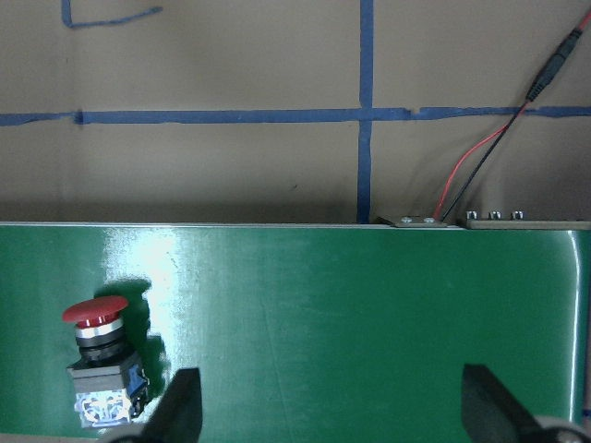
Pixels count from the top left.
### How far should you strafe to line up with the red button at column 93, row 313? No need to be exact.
14 cm left to line up with the red button at column 93, row 313.

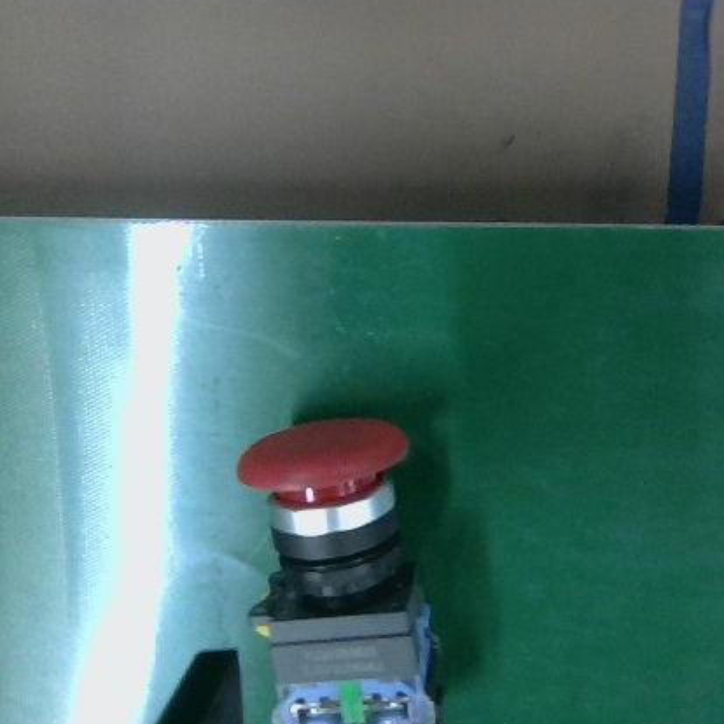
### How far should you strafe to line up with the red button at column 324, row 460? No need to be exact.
3 cm left to line up with the red button at column 324, row 460.

